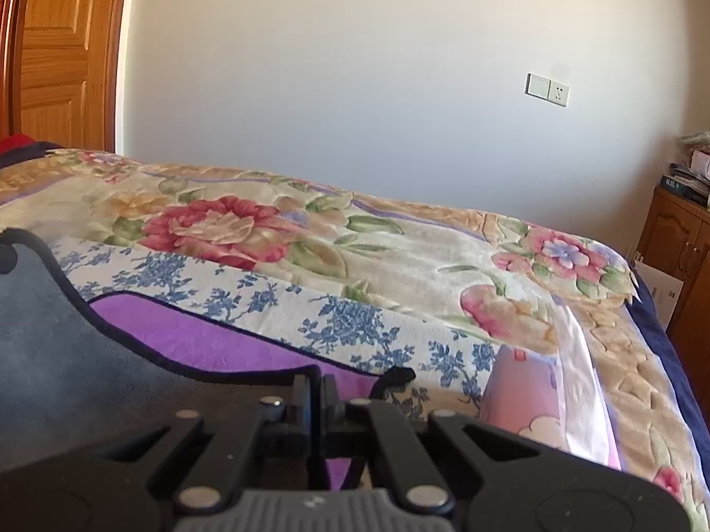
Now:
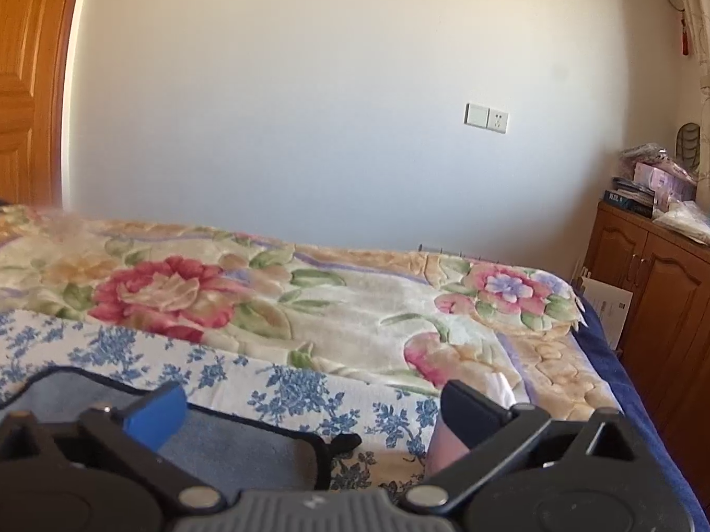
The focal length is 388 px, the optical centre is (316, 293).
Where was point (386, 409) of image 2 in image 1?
[442, 348]
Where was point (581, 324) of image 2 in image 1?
[634, 298]
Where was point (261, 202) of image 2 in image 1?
[318, 159]
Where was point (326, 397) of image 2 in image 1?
[381, 331]
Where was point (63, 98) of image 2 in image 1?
[118, 52]
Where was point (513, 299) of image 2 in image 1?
[569, 265]
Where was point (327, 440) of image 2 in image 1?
[379, 372]
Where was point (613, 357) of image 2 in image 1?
[664, 336]
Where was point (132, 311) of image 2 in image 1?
[184, 242]
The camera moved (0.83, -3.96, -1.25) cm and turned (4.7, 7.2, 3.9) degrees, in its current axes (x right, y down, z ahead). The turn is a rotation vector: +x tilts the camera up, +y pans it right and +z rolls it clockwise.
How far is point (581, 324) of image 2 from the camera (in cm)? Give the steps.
In image 1: (634, 298)
Lens distortion: too large to triangulate
Estimated depth ~ 59.2 cm
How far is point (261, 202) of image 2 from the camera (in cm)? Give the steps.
In image 1: (318, 159)
Lens distortion: small
With the camera's turn undone = (318, 159) rotated by (-4.7, -7.2, -3.9) degrees = (262, 195)
Shift in y = 195 - 202 = -7 px, too small to triangulate
Estimated depth ~ 149.8 cm
